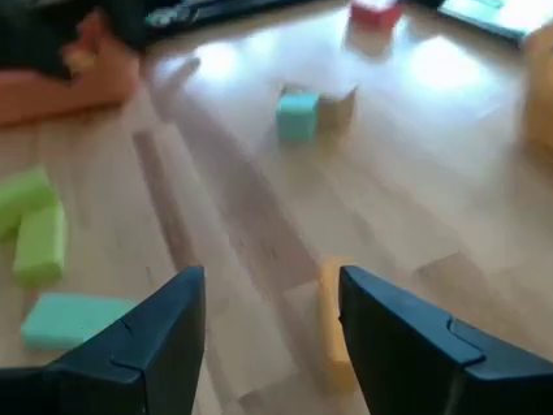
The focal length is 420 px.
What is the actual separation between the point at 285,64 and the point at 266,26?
12.3cm

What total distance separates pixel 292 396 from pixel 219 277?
86mm

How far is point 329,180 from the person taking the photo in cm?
33.1

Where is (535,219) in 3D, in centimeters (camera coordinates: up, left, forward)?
(-0.8, -16.7, 29.1)

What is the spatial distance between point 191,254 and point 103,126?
8.10 inches

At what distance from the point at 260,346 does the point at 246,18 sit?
0.51m

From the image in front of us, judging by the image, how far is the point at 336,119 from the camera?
371 millimetres

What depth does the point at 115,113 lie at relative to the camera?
16.81 inches

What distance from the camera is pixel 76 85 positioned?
16.48 inches

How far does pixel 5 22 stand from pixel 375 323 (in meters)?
0.22

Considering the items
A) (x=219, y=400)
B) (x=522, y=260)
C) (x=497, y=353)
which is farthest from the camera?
(x=522, y=260)

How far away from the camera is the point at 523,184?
0.32 meters

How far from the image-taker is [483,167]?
333mm

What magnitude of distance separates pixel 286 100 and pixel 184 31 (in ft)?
0.98

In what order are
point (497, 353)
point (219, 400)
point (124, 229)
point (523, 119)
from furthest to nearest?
point (523, 119) > point (124, 229) > point (219, 400) > point (497, 353)

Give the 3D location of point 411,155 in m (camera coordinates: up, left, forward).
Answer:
(0.041, -0.106, 0.347)

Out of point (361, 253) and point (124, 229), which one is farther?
point (124, 229)

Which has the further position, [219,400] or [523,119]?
[523,119]

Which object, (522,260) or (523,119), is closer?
(522,260)

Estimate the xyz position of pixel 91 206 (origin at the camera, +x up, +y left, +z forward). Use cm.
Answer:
(0.1, 14.6, 32.2)

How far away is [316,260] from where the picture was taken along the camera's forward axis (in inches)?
10.71

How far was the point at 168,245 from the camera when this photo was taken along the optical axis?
28.8cm

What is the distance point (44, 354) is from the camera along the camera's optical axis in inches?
9.03
